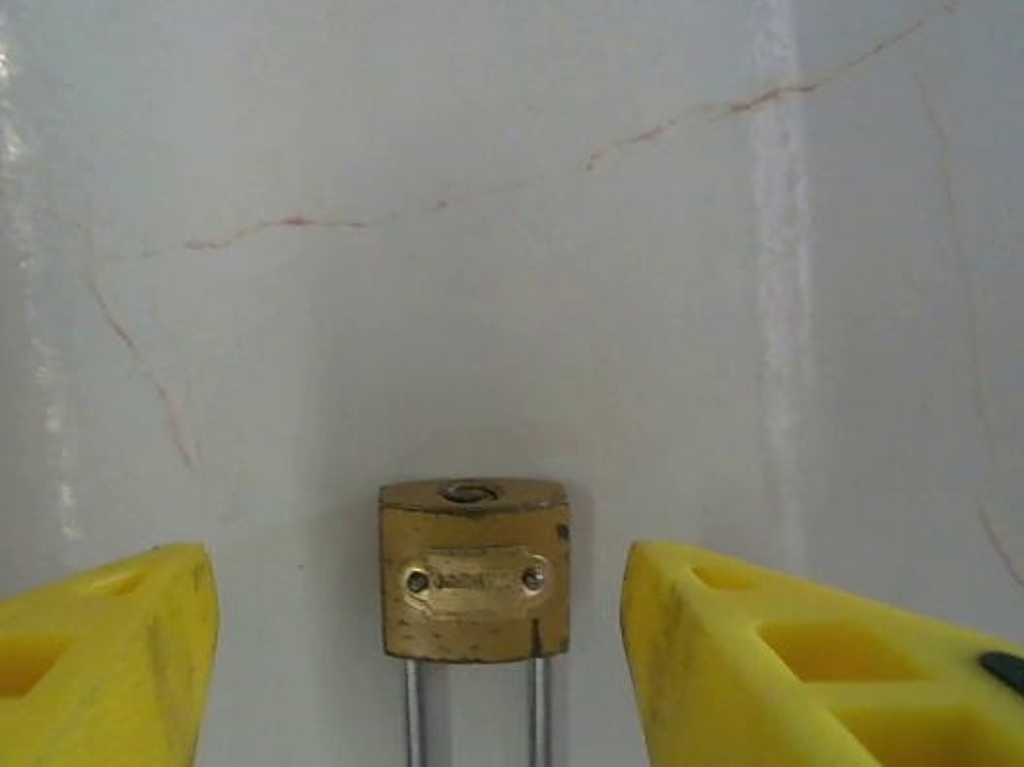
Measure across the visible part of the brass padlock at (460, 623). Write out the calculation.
True size ≈ 2.9 cm
Edge pixels: (383, 623), (568, 623)
Apparent size = 568 − 383 = 185 px
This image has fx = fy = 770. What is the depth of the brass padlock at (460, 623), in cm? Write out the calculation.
Depth = focal length × true size / apparent size = 770 × 2.9 / 185 = 12.1 cm
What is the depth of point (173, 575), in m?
0.08
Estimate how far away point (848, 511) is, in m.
0.13
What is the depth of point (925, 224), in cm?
12.0
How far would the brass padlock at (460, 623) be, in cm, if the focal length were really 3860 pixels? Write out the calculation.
Depth = focal length × true size / apparent size = 3860 × 2.9 / 185 = 60.5 cm
